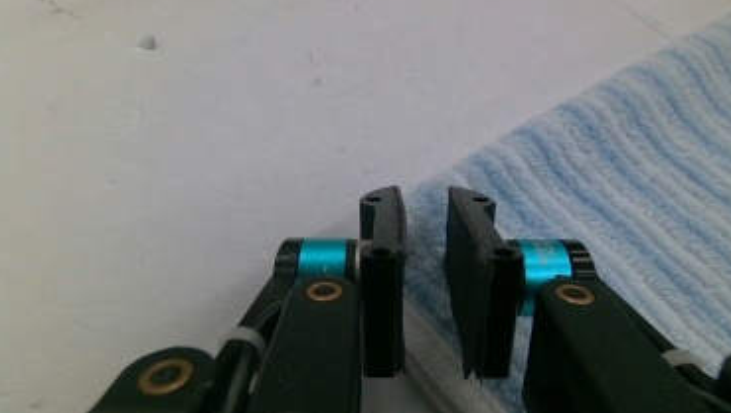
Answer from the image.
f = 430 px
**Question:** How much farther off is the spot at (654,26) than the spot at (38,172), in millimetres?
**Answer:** 69 mm

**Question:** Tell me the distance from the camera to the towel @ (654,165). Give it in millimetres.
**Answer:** 133 mm

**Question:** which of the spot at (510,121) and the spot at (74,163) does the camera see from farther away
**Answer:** The spot at (510,121)

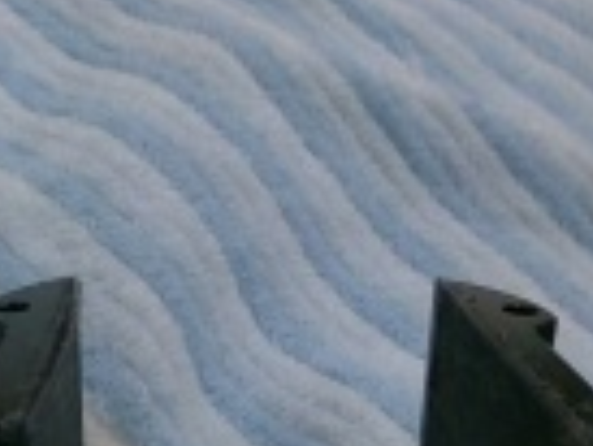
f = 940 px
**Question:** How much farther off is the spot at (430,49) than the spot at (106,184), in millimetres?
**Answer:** 65 mm

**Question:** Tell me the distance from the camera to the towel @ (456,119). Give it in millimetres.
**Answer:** 233 mm

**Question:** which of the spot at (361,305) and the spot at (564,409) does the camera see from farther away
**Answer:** The spot at (361,305)

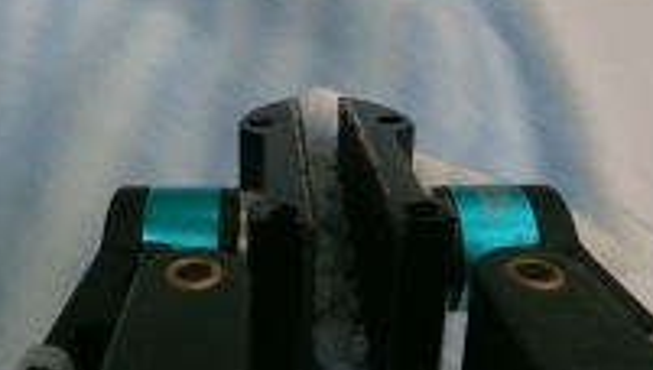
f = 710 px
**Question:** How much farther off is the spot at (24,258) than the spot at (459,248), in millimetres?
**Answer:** 56 mm

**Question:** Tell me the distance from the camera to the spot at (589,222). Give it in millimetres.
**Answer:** 160 mm

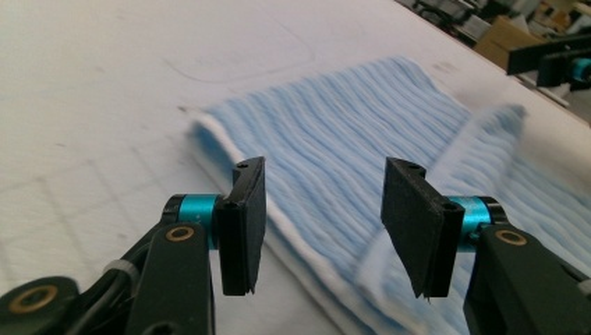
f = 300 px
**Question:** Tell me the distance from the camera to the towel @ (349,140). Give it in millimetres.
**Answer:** 220 mm

